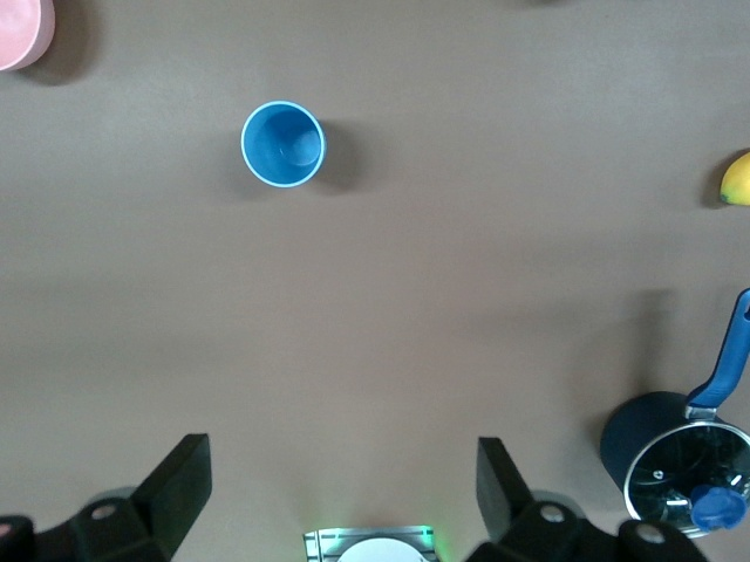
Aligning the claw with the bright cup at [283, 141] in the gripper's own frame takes 0.10 m to the left and 0.18 m up.
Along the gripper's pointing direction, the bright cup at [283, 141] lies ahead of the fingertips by 0.38 m.
